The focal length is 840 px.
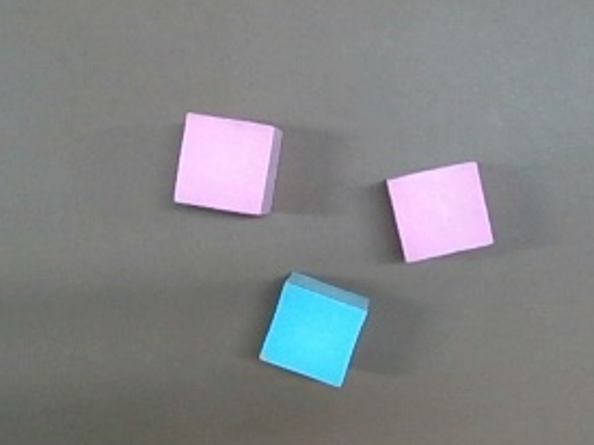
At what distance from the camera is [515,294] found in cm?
62.4

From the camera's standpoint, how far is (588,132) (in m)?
0.609

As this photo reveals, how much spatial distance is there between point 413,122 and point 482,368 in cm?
19.6

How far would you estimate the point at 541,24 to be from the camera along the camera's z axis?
60.8 cm

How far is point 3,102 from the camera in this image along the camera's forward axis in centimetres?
66.1

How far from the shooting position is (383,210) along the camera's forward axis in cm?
63.3

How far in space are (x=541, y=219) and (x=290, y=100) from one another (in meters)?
0.209

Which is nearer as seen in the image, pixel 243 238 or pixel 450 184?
pixel 450 184

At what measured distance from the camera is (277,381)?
65.2cm

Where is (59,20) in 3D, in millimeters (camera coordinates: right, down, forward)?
(-172, -148, 651)

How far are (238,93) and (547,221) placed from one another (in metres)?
0.251

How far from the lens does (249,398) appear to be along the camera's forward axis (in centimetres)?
65.6

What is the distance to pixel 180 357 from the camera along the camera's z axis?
2.164ft

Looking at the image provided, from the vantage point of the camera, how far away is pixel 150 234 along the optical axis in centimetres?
65.5

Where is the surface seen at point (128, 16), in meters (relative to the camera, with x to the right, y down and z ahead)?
(-0.122, -0.152, 0.645)

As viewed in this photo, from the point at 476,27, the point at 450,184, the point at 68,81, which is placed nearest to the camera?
the point at 450,184

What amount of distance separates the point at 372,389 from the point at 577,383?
0.160 metres

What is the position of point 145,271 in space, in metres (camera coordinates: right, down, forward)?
(-0.112, 0.038, 0.658)

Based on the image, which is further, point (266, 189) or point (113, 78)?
point (113, 78)

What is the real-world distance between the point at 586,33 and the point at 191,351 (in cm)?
38.4

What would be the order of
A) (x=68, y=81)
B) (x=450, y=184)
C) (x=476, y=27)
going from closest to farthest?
(x=450, y=184), (x=476, y=27), (x=68, y=81)

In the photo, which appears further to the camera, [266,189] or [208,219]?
[208,219]

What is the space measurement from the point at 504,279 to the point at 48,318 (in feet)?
1.148
